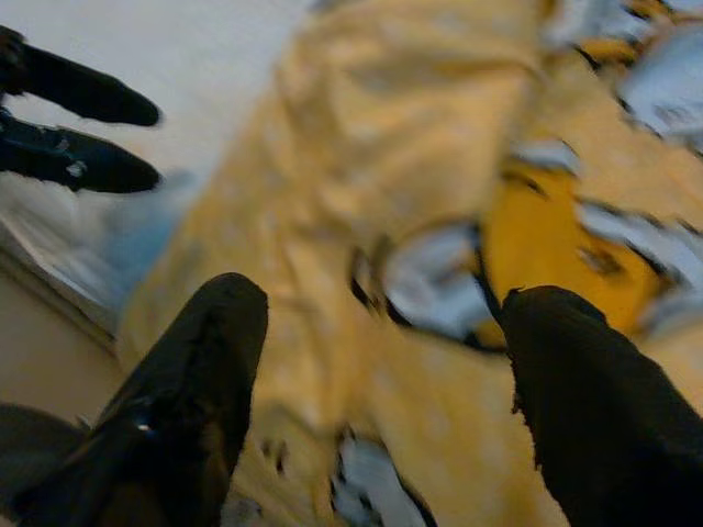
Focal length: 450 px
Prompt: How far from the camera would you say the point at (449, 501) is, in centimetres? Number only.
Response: 20.4

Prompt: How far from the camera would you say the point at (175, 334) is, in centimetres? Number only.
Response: 7.3

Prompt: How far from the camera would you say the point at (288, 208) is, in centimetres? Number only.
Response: 27.0

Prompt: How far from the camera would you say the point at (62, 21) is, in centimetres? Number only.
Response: 41.4

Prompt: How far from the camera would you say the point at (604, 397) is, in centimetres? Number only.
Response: 6.6

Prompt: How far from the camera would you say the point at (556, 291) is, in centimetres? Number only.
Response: 9.6

